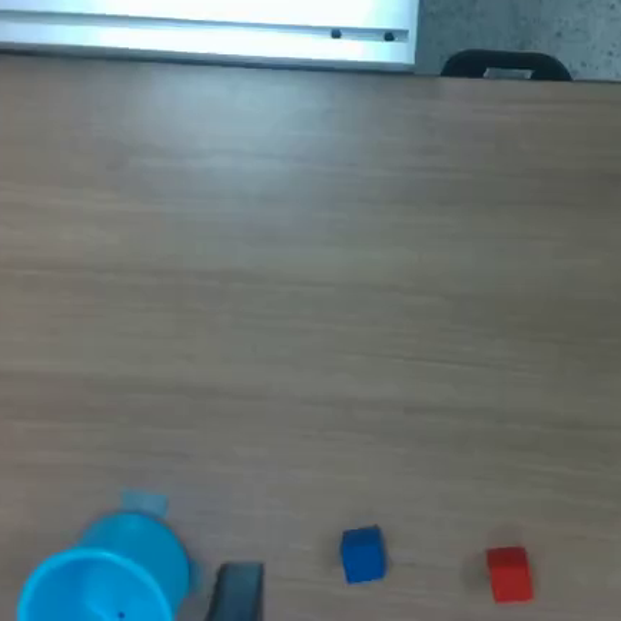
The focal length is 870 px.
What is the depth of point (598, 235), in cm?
55.2
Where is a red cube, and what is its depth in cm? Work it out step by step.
Position in the image: (508, 563)
Opposite edges: (490, 578), (530, 572)
Apparent size = √((530 − 490)² + (578 − 572)²) = 40 px
True size ≈ 2.6 cm
Depth = focal length × true size / apparent size = 870 × 2.6 / 40 = 56.5 cm
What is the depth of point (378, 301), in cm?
57.1
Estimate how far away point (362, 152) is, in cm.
55.5
